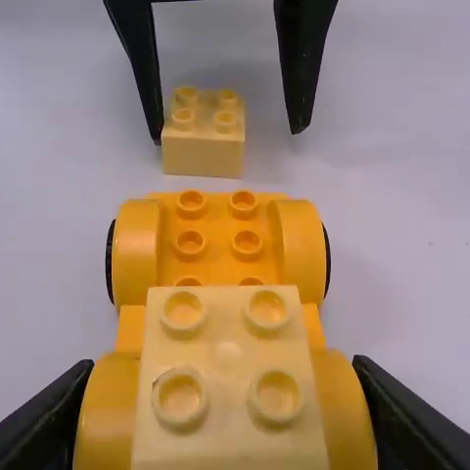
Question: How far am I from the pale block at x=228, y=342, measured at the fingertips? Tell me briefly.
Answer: The gap from the gripper tips to the pale block at x=228, y=342 is around 2.7 cm.

